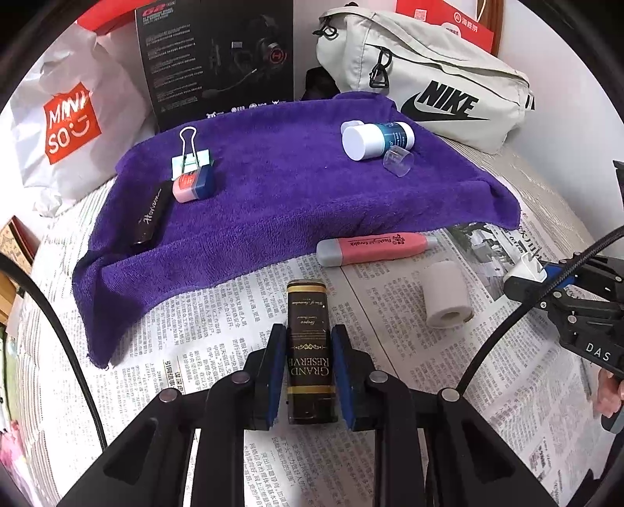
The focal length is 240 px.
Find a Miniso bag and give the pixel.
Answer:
[67,129]

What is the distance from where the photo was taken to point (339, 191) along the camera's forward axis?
188mm

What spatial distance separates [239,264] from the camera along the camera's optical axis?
0.137 meters

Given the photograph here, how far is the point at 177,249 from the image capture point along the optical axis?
0.115 m

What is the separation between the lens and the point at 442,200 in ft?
0.490

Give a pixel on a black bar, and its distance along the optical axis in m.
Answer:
(150,212), 0.162 m

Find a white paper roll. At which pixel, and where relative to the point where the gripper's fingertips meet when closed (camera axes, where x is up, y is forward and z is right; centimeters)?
(446, 297), offset (2.0, -1.4, 7.7)

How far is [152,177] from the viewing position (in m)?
0.200

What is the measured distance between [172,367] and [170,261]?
0.060 metres

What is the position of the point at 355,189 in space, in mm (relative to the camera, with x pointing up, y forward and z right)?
(68, 191, 40)

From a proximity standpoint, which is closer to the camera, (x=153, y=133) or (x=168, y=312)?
(x=168, y=312)

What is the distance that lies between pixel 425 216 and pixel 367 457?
0.518 ft

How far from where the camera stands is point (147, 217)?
15.9 centimetres

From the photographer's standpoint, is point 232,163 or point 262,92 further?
point 262,92

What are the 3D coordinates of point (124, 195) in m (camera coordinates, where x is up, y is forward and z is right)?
(0.069, 0.162, -0.167)

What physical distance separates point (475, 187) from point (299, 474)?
0.229m

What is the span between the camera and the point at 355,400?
68 mm

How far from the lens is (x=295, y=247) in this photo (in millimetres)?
143

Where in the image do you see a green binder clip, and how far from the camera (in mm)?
[189,158], 195 mm

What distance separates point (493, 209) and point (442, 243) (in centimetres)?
7.8

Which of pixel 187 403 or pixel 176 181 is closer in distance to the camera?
pixel 187 403

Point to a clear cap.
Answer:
(398, 162)

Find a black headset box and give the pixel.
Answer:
[218,58]
